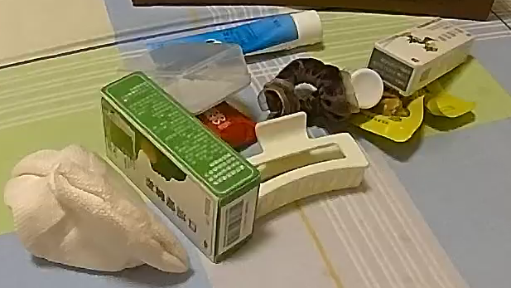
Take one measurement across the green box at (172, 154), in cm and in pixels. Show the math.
Actual size ≈ 12.5 cm
Edge pixels: (105, 86), (251, 233)
Size in the image = √((251 − 105)² + (233 − 86)²) = 207 px
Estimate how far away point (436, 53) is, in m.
0.426
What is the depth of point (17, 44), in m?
0.482
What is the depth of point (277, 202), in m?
0.377
